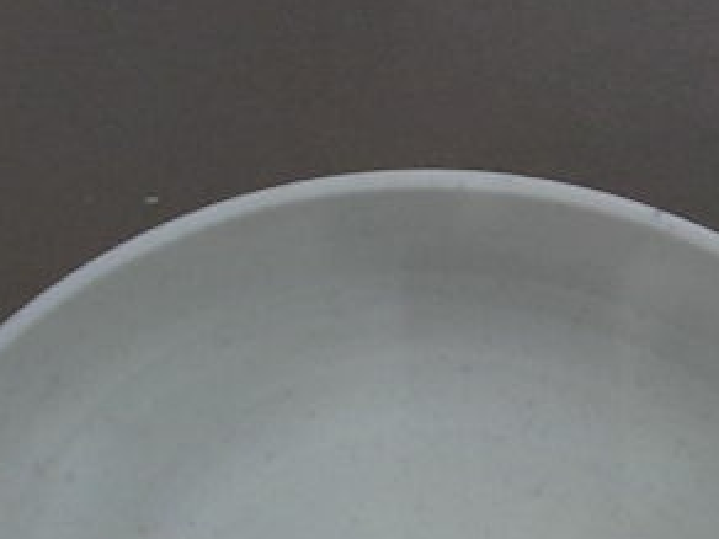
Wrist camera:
Between the spot at pixel (89, 97) and the spot at pixel (518, 345), the nearer to the camera turns out to be the spot at pixel (518, 345).
When the spot at pixel (43, 28) and the spot at pixel (496, 358) are compared by distance to the camera, the closer is the spot at pixel (496, 358).
The camera's distance to the spot at pixel (653, 296) comes out to 0.174 meters.
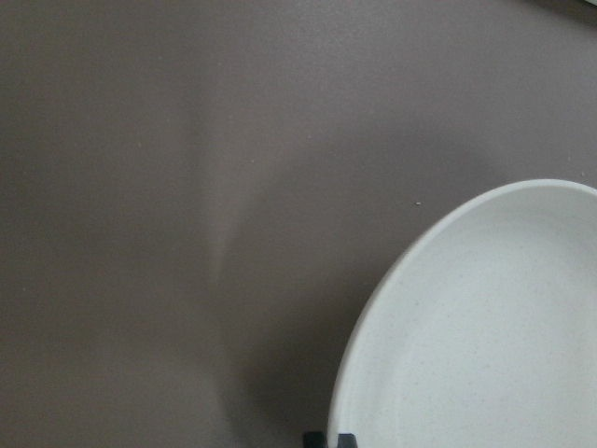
When the spot at pixel (537, 276) and the spot at pixel (212, 385) are compared by distance to the camera, the closer is the spot at pixel (212, 385).
The camera's distance to the spot at pixel (293, 416) comes out to 0.201 meters.
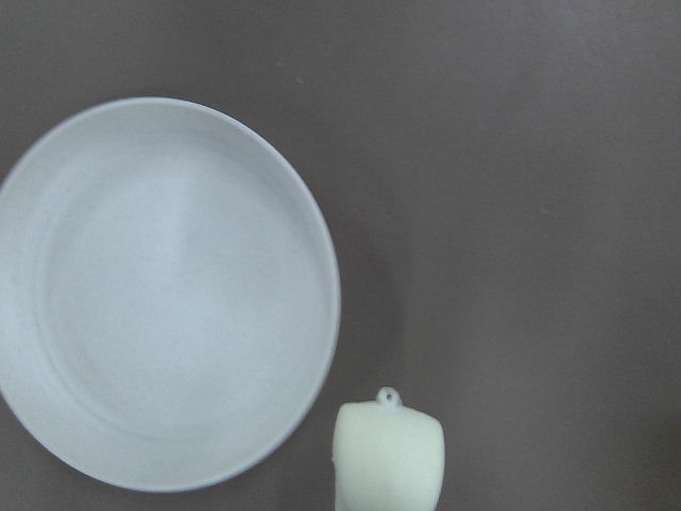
The camera's distance to the spot at pixel (545, 402) comes out to 0.252 meters.
